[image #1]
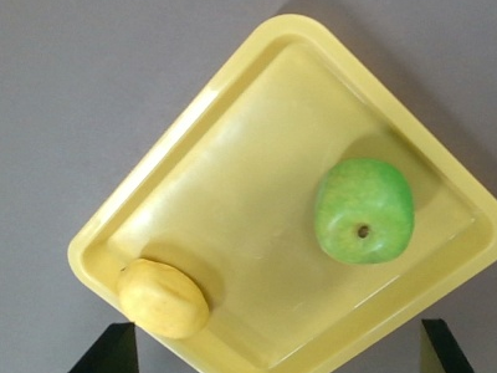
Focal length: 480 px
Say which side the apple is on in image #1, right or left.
right
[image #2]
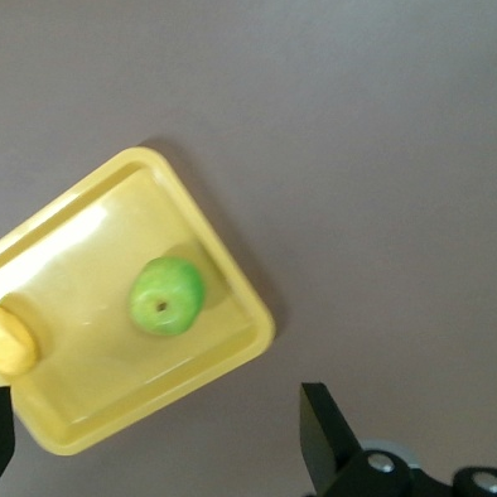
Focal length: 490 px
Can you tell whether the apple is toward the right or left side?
left
